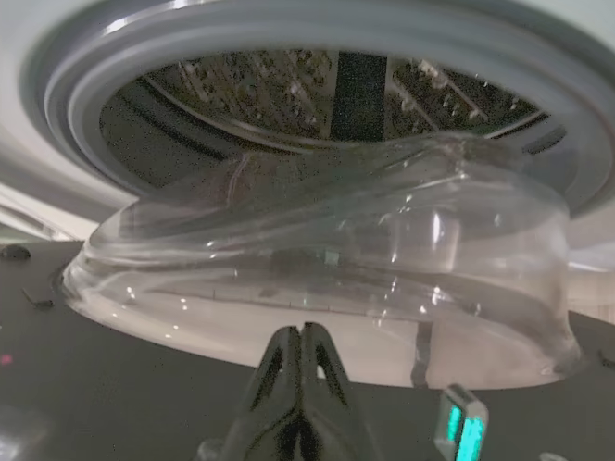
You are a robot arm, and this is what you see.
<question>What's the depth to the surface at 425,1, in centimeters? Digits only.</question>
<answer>14.9</answer>
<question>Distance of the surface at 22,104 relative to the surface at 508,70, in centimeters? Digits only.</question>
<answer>22.9</answer>
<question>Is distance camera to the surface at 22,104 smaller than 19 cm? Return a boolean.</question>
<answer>False</answer>
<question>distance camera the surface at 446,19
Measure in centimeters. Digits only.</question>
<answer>15.4</answer>
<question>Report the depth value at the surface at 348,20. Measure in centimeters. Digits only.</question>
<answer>15.5</answer>
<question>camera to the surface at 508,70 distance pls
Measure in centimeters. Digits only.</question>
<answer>16.6</answer>
